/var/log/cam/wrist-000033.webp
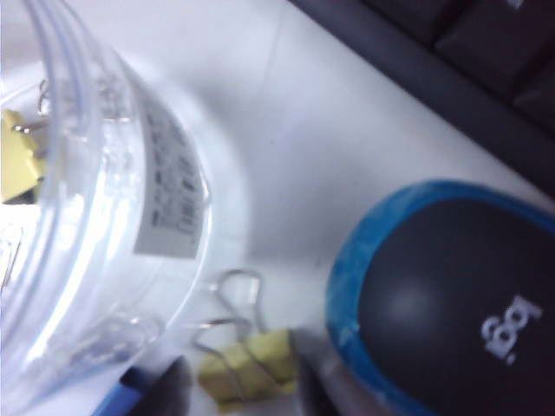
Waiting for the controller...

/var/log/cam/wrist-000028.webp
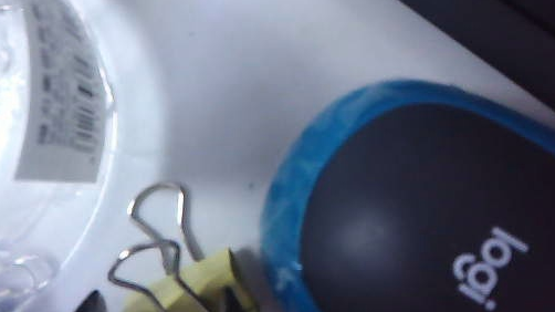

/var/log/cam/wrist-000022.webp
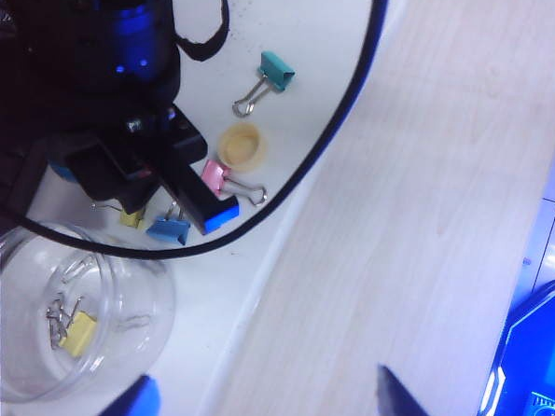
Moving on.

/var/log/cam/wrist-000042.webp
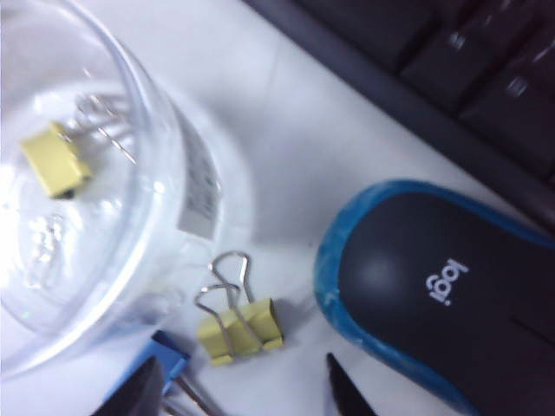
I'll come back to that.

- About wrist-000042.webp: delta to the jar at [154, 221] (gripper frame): Left 21mm, up 31mm, forward 14mm
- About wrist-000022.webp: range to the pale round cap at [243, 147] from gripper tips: 220mm
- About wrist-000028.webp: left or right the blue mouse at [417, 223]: Right
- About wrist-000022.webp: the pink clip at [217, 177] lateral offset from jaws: Left 54mm
